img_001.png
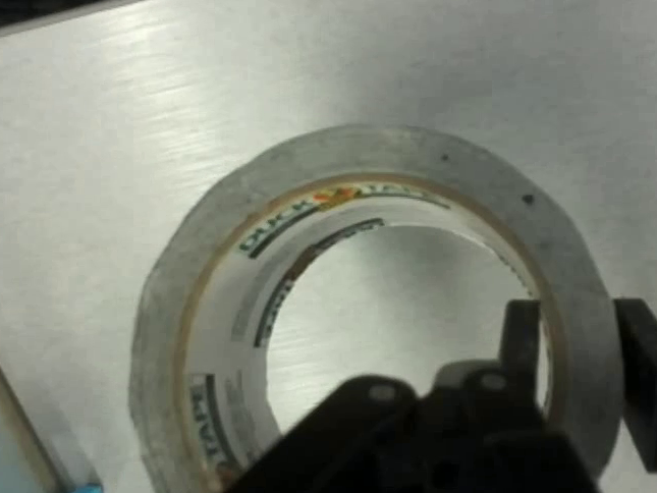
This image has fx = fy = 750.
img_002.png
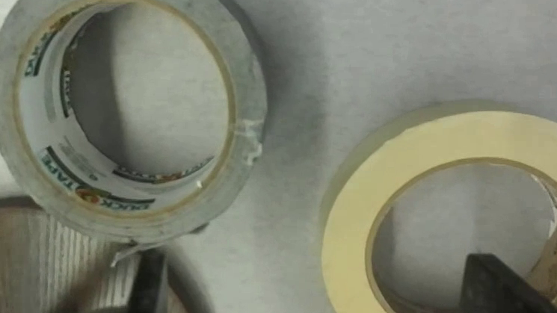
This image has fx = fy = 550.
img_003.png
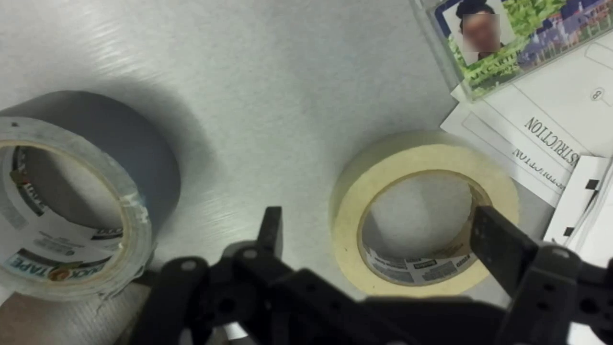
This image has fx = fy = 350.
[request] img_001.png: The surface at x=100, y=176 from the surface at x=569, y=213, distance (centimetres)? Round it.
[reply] 16 cm
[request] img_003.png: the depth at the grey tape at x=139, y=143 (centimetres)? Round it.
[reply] 18 cm
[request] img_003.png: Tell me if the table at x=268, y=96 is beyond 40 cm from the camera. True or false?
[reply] false
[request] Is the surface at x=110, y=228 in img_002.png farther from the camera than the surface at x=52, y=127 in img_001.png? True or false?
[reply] false
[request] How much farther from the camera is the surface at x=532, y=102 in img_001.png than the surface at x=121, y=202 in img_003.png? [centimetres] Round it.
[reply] 7 cm
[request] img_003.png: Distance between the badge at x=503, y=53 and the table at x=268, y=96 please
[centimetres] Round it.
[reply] 12 cm
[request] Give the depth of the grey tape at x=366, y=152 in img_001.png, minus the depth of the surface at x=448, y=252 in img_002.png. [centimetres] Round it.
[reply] -11 cm
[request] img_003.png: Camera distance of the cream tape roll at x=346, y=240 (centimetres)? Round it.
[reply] 21 cm
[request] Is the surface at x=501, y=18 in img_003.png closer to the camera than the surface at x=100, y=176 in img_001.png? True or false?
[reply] true
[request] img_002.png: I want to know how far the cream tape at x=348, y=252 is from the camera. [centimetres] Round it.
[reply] 23 cm
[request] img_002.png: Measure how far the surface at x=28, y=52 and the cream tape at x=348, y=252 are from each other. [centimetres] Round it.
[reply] 14 cm
